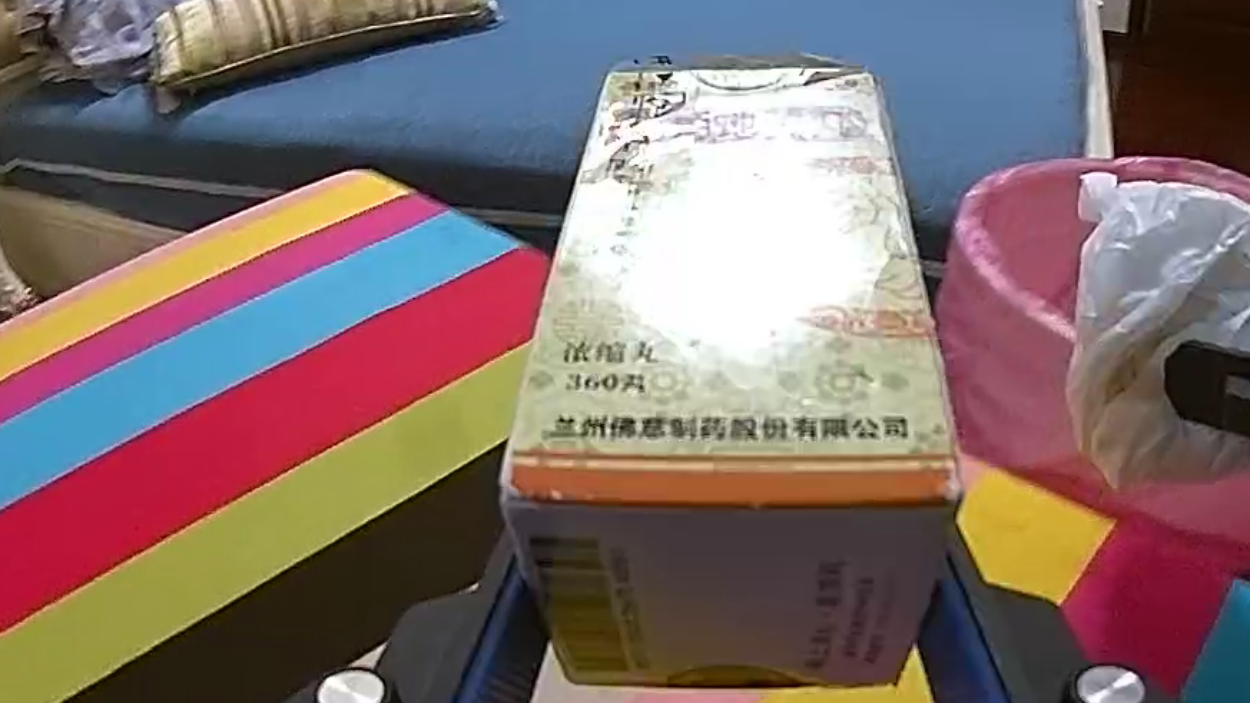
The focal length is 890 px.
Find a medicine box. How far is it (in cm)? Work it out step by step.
Position in the image: (736, 354)
Edges: (523, 373), (944, 373)
Apparent size = 944 - 523 = 421 px
True size ≈ 4.8 cm
Distance from the camera = focal length * true size / apparent size = 890 * 4.8 / 421 = 10.1 cm
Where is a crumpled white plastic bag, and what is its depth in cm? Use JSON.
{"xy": [1194, 311], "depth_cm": 18.8}
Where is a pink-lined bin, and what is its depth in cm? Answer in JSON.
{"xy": [1008, 297], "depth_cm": 31.7}
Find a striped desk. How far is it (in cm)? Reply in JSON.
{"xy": [63, 411], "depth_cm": 28.2}
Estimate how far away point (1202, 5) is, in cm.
323.2
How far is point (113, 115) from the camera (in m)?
1.163
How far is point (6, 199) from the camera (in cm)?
132.9
